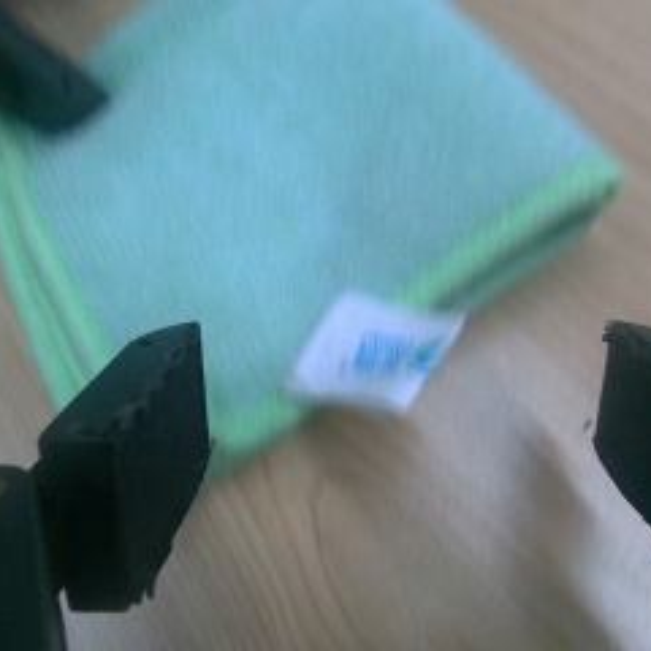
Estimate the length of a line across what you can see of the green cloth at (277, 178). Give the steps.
Physical size ~ 13.4 cm
Opposite edges: (30, 342), (487, 40)
Size in the image = sqrt((487 - 30)**2 + (342 - 40)**2) = 548 px
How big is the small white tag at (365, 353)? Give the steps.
Physical size ~ 2.8 cm
Opposite edges: (310, 341), (435, 368)
Size in the image = sqrt((435 - 310)**2 + (368 - 341)**2) = 128 px
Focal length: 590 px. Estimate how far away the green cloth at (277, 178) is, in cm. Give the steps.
Distance from the camera = focal length * physical size / size in the image = 590 * 13.4 / 548 = 14.4 cm
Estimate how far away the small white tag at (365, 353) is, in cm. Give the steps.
Distance from the camera = focal length * physical size / size in the image = 590 * 2.8 / 128 = 12.9 cm
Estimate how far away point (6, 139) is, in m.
0.16
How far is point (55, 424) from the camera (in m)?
0.07
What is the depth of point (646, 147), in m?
0.15
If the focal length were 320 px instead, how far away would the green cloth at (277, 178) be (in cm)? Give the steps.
Distance from the camera = focal length * physical size / size in the image = 320 * 13.4 / 548 = 7.8 cm
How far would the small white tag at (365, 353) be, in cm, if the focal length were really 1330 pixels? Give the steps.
Distance from the camera = focal length * physical size / size in the image = 1330 * 2.8 / 128 = 29.1 cm
